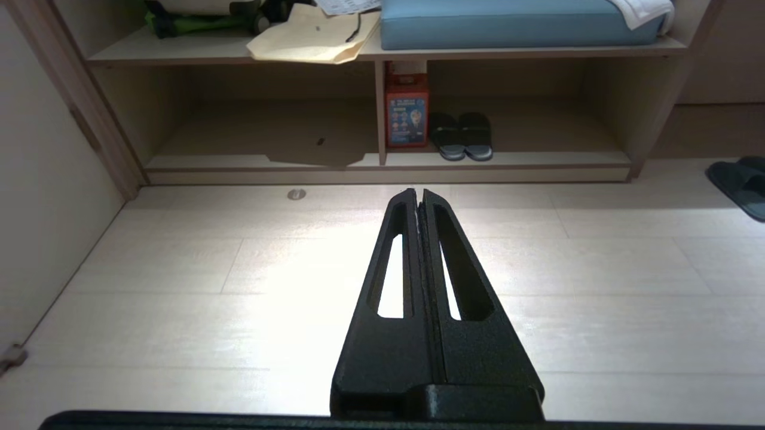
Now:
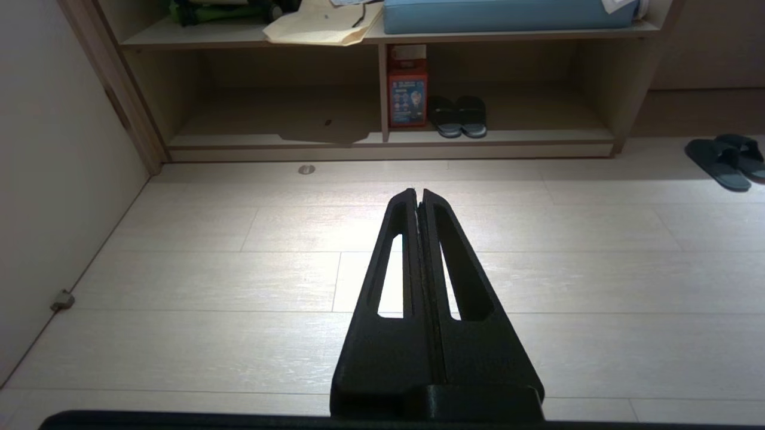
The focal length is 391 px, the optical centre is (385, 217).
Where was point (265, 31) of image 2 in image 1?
[249, 46]
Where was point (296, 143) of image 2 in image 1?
[285, 166]
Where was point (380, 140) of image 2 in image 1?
[377, 162]
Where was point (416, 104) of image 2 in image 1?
[416, 123]
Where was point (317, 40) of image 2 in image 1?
[306, 58]
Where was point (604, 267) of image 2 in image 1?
[627, 314]
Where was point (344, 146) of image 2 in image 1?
[338, 168]
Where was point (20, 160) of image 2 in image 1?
out of view
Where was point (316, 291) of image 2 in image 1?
[304, 343]
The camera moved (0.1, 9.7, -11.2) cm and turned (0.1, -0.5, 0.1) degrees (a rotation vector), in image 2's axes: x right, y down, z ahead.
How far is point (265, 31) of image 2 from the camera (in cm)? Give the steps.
Match in image 1: (249, 46)
Lens distortion: small
Corrected for the turn = (249, 46) rotated by (-0.1, 0.5, -0.1) degrees = (253, 48)
Parallax in y = 48 - 31 = 17 px
Pixels from centre = 48 - 217 = -169 px
Depth = (focal length × move down - pixels from centre × move ahead) / parallax = (391 × 9.7 - (-169) × (-11.2)) / 17 = (3792.7 - 1892.8) / 17 = 1899.9 / 17 = 111.8 cm
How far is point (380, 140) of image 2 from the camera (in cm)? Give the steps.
Match in image 1: (377, 162)
Lens distortion: small
Corrected for the turn = (377, 162) rotated by (-0.1, 0.5, -0.1) degrees = (380, 163)
Parallax in y = 163 - 140 = 23 px
Pixels from centre = 163 - 217 = -54 px
Depth = (focal length × move down - pixels from centre × move ahead) / parallax = (391 × 9.7 - (-54) × (-11.2)) / 23 = (3792.7 - 604.8) / 23 = 3187.9 / 23 = 138.6 cm
